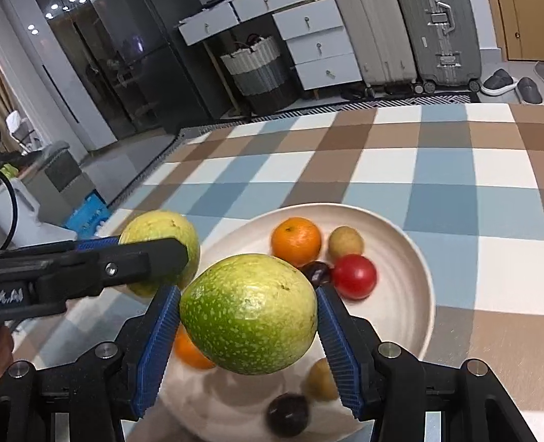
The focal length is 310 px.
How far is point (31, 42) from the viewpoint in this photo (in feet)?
6.958

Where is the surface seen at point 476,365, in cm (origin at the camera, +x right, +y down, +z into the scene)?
(5.8, 4.0, 6.6)

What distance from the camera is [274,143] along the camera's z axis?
449mm

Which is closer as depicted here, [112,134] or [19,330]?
[19,330]

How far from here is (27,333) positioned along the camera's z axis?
31.4 centimetres

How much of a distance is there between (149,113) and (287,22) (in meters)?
1.486

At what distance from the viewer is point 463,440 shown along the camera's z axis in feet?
0.161

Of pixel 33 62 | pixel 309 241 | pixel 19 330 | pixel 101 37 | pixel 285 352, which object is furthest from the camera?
pixel 33 62

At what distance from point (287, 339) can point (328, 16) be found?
1.619 meters

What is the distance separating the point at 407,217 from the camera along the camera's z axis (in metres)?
0.252

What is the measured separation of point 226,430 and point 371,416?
0.427 feet

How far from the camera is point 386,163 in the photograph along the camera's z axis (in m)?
0.319

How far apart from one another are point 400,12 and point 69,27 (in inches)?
101.62

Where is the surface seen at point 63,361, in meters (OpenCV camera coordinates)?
(-0.221, 0.154, 0.256)

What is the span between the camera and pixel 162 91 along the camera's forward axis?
6.654ft

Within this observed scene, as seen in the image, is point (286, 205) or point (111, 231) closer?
point (286, 205)

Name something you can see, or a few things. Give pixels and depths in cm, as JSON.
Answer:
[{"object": "small tan fruit", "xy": [321, 379], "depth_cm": 15.4}, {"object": "dark round fruit", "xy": [286, 415], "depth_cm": 14.1}, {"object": "greener speckled fruit", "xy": [248, 313], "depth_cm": 9.9}]

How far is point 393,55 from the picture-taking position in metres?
1.312
